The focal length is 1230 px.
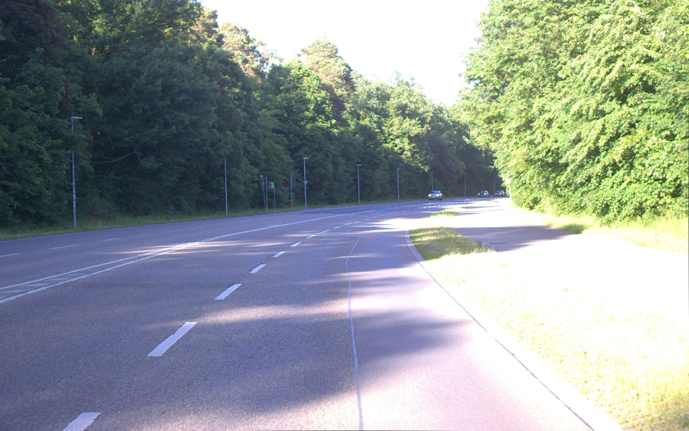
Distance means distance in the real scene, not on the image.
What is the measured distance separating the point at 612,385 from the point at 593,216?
40.8 m

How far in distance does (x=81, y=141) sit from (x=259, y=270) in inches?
1473

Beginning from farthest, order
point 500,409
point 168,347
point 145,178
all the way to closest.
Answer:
point 145,178 → point 168,347 → point 500,409

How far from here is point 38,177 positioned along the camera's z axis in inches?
2148

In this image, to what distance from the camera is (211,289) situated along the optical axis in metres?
18.5

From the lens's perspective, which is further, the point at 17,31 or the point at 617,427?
the point at 17,31

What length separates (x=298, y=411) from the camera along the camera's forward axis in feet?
27.7

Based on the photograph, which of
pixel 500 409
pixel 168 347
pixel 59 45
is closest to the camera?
pixel 500 409

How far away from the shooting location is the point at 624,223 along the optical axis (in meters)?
40.4

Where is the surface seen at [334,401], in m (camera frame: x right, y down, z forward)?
(-0.06, 1.36, 8.88)

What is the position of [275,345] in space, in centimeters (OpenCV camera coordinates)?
(-66, 131, 1207)

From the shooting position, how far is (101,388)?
9471 millimetres

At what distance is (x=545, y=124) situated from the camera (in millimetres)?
52951

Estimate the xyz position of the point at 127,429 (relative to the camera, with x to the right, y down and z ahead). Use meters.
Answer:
(-1.37, 1.38, 7.83)

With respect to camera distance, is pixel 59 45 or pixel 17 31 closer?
pixel 17 31

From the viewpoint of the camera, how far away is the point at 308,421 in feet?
26.6

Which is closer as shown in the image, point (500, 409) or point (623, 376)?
point (500, 409)

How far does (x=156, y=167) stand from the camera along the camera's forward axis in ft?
250

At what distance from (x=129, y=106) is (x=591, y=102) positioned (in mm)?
35008

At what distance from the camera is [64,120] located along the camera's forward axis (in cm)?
5698

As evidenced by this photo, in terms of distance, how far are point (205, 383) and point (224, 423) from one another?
1584mm

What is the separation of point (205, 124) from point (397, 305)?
6332 centimetres

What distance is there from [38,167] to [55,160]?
959 millimetres
